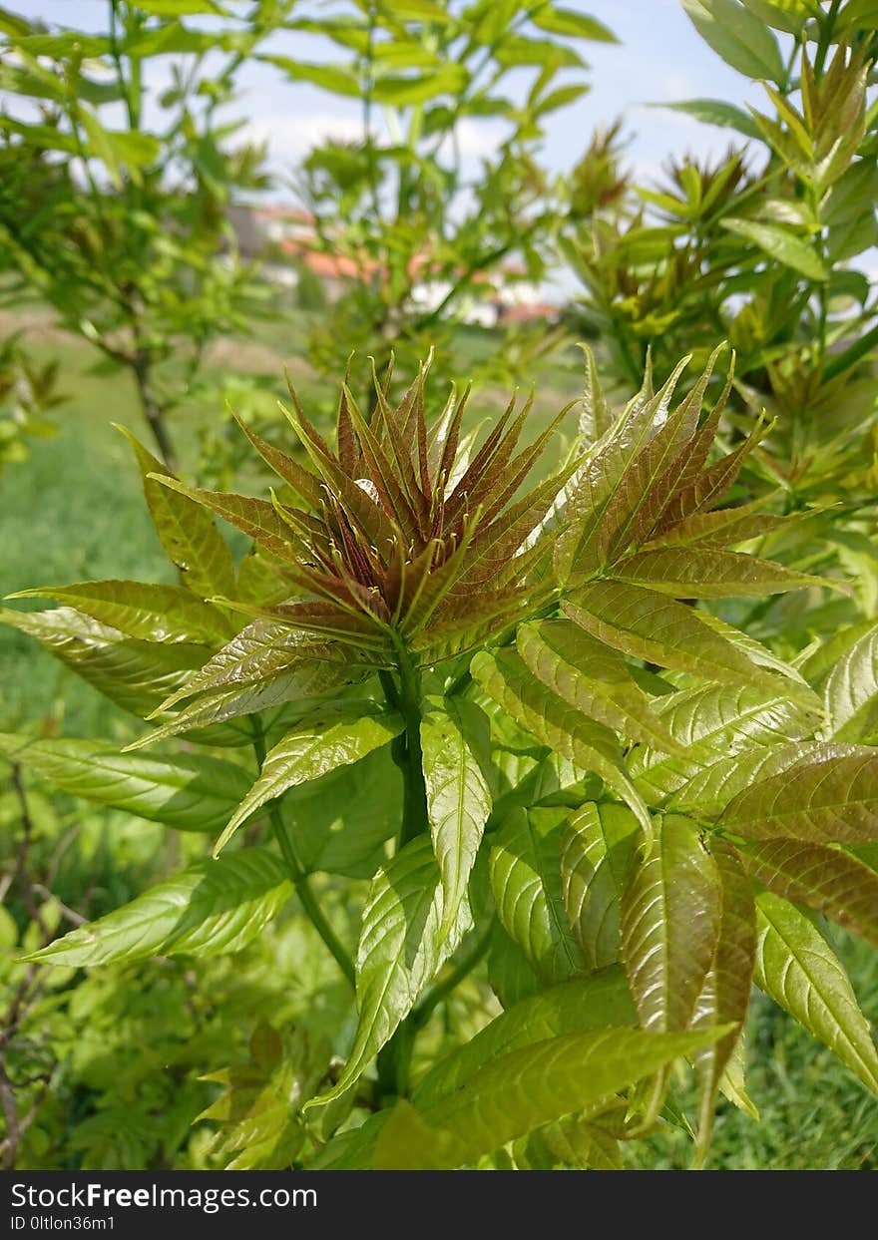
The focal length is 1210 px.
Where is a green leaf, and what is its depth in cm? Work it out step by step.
Location: (549, 1085)
Edges: (412, 1149), (717, 1031)
Apparent size = √((717 − 412)² + (1149 − 1031)²) = 327 px
Actual size ≈ 8.3 cm
Depth = focal length × actual size / apparent size = 1210 × 8.3 / 327 = 30.7 cm
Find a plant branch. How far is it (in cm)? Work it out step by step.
Location: (302, 881)
Edges: (258, 724), (352, 985)
Apparent size = √((352 − 258)² + (985 − 724)²) = 277 px
Actual size ≈ 10.3 cm
Depth = focal length × actual size / apparent size = 1210 × 10.3 / 277 = 45.0 cm
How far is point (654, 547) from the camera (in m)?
0.345
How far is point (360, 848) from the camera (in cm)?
44.3
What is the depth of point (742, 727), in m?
0.367
